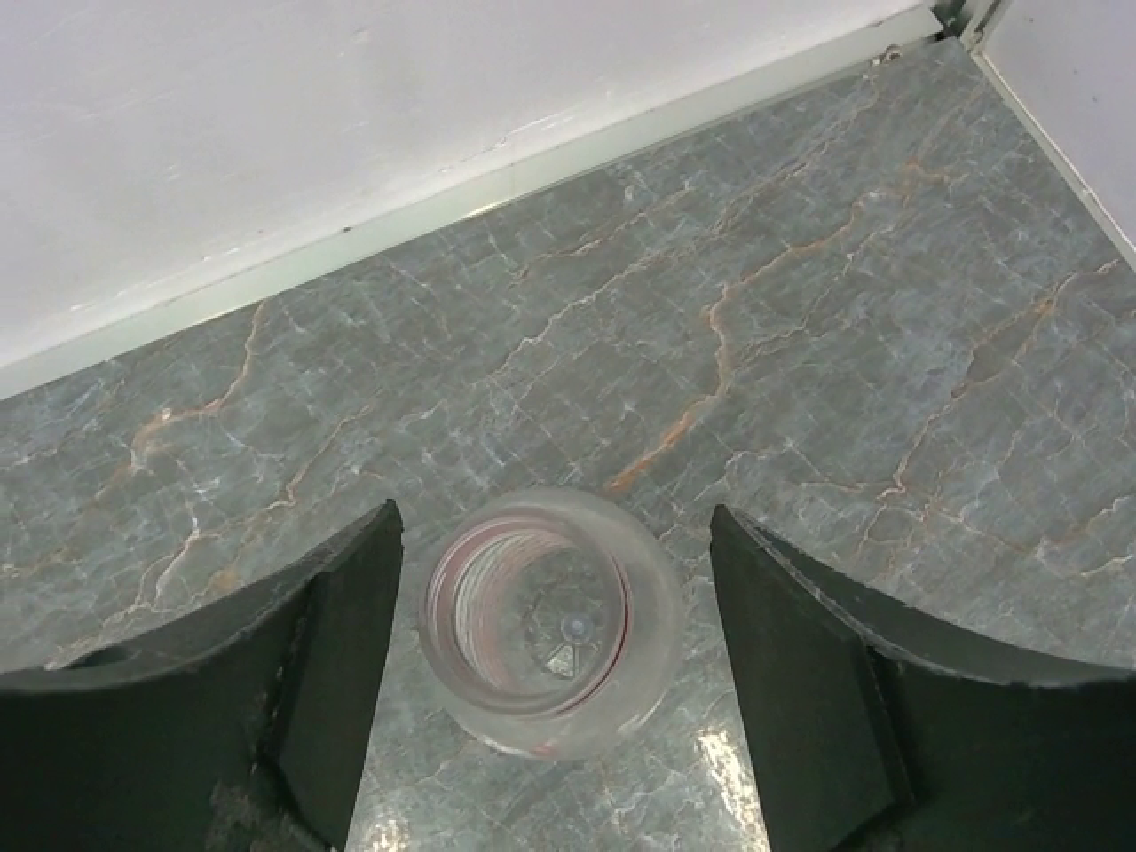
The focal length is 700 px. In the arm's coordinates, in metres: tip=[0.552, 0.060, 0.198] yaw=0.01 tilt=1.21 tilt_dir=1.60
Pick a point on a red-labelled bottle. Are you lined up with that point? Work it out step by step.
Red-labelled bottle: pixel (549, 622)
Going straight down, the gripper lands at: (583, 603)
Gap right in the picture ≈ -0.015 m
Gap up in the picture ≈ -0.008 m
Picture right, in the arm's axes = (cos(yaw), sin(yaw)) = (cos(0.01), sin(0.01)) = (1.000, 0.010)
Picture up, in the arm's axes = (-sin(yaw), cos(yaw)) = (-0.010, 1.000)
Move = gap right × picture right + gap up × picture up = -0.015 × (1.000, 0.010) + (-0.008) × (-0.010, 1.000) = (-0.015, -0.008) m
New position = tip + move = (0.552, 0.060) + (-0.015, -0.008) = (0.537, 0.052) m
Length of the move = √((-0.015)² + (-0.008)²) = 0.017 m
Lined up (within 0.02 m)? 0.017 < 0.02, so yes
